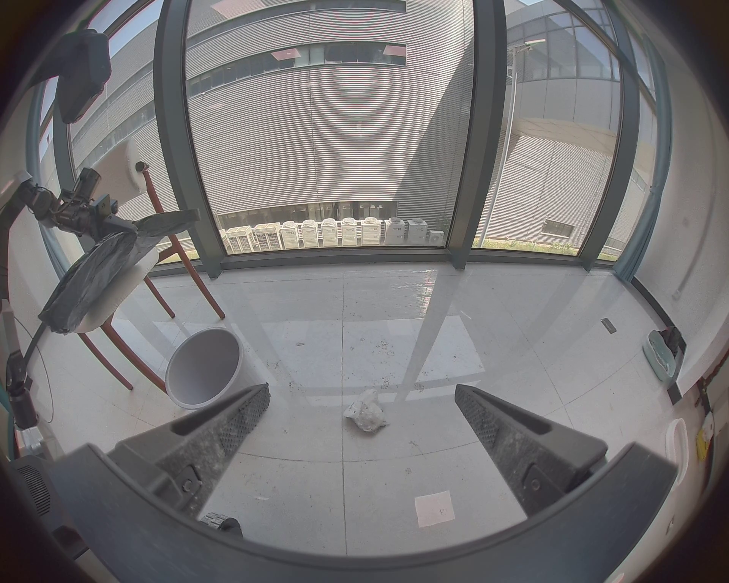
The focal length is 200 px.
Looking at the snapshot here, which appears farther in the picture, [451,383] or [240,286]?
[240,286]

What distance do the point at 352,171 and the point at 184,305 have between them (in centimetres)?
109.0

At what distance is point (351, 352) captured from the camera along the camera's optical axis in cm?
67.6

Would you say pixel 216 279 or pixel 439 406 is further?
pixel 216 279

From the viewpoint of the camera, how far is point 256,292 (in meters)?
0.90

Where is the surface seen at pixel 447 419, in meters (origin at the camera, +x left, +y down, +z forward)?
(-0.245, 0.363, 0.482)

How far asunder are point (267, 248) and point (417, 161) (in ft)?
3.02

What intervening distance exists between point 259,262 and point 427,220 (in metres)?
0.95

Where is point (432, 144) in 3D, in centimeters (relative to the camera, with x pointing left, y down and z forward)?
(-30.8, -65.7, 71.2)

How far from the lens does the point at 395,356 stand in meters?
0.66

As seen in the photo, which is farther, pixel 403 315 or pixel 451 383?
pixel 403 315

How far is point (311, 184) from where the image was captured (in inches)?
32.87

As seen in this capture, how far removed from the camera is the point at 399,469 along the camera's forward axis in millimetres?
395

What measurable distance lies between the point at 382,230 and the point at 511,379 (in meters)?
0.89

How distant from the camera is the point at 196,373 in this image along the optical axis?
1.392 ft

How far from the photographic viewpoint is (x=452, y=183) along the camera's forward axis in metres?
0.83

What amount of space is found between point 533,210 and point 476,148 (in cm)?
62.0

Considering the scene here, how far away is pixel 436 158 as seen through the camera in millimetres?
754

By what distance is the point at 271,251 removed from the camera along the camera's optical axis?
1.07 m

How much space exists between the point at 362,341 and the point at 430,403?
1.035 ft

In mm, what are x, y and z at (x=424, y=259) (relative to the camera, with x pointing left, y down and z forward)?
(-340, -186, 1047)
